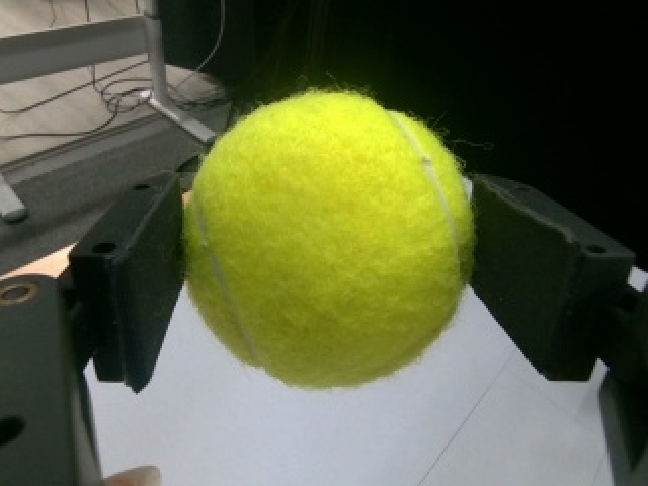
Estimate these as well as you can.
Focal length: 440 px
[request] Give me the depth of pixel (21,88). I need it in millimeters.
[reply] 1977
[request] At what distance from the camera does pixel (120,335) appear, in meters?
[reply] 0.074
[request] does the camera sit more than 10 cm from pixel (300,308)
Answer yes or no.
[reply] No
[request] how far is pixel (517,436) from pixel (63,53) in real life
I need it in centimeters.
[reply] 186.1
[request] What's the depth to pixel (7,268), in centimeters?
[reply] 121.4
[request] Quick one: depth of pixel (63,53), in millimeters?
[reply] 1569
